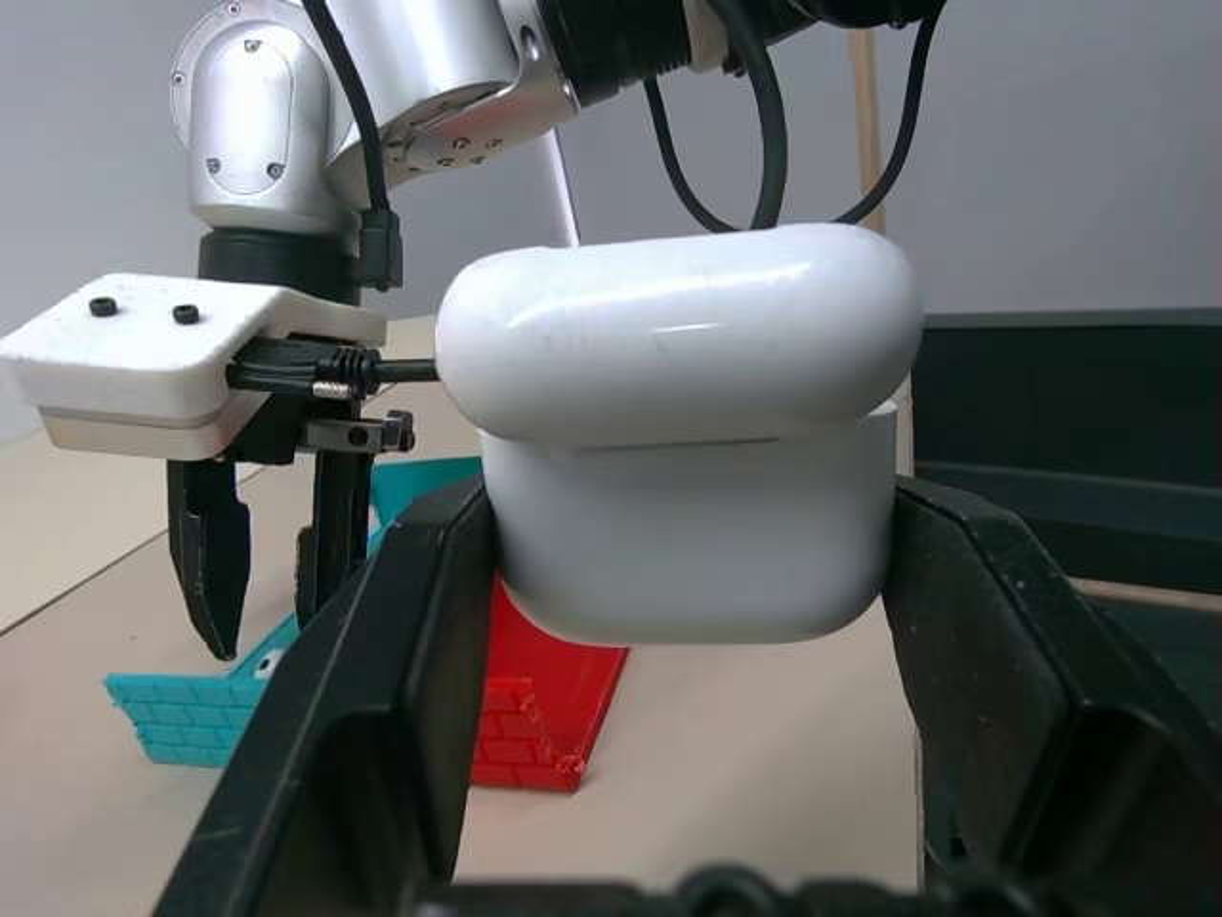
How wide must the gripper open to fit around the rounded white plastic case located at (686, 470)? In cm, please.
4.7 centimeters
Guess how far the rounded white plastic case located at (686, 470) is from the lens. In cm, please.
8.5 centimeters
